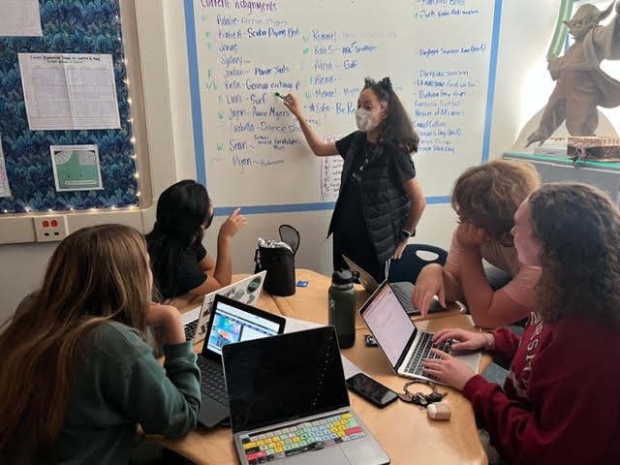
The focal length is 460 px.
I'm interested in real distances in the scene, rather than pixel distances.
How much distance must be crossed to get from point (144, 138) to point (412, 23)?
5.29 ft

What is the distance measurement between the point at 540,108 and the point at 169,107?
2240 millimetres

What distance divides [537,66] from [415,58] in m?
0.84

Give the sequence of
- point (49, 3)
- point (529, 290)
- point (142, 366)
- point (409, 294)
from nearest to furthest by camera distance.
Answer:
1. point (142, 366)
2. point (529, 290)
3. point (409, 294)
4. point (49, 3)

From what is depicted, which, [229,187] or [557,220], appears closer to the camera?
[557,220]

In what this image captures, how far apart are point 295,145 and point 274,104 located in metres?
0.26

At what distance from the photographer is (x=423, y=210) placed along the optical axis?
2715 millimetres

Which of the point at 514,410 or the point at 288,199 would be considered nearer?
the point at 514,410

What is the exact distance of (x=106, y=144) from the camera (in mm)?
2285

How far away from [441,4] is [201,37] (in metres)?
1.36

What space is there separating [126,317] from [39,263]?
1659 mm

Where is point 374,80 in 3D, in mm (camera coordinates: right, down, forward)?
(365, -858, 2578)

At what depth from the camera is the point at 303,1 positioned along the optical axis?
7.92ft

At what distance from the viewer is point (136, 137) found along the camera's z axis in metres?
2.31

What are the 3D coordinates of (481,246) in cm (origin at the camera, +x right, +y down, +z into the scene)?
(63, 5, 166)

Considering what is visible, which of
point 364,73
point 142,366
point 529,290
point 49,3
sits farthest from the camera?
point 364,73

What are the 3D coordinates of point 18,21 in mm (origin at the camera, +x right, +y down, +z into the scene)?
(-1323, -958, 2070)

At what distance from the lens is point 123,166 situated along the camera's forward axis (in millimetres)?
2334

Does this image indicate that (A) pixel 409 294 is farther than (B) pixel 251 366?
Yes

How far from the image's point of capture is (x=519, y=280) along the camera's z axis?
1436 mm

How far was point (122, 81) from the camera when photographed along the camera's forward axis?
224 cm

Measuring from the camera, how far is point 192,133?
2.43 meters

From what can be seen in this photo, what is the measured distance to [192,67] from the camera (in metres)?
2.35
